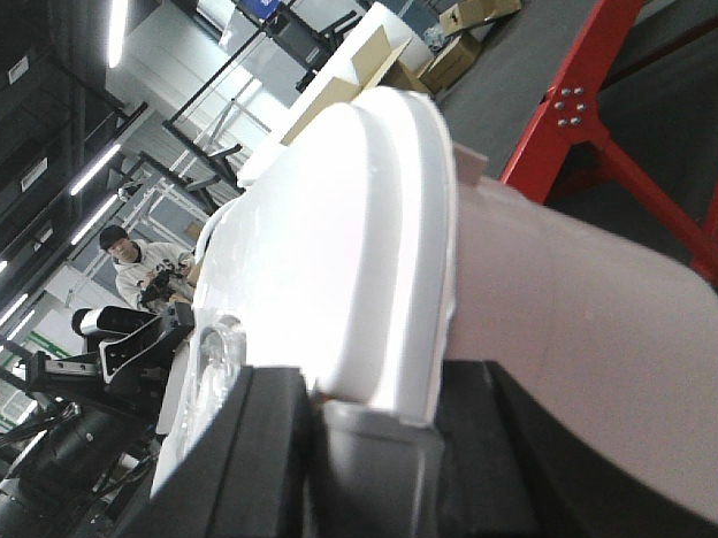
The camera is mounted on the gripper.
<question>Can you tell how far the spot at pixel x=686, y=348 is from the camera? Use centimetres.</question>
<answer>14.3</answer>
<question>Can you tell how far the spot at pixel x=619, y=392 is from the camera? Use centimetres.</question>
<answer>12.8</answer>
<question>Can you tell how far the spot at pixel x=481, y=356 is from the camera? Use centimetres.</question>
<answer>11.8</answer>
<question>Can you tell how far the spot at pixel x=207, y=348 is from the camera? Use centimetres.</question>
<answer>17.7</answer>
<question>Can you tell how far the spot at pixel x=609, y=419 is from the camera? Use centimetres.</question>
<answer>12.8</answer>
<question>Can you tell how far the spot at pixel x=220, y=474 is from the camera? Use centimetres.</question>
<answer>7.7</answer>
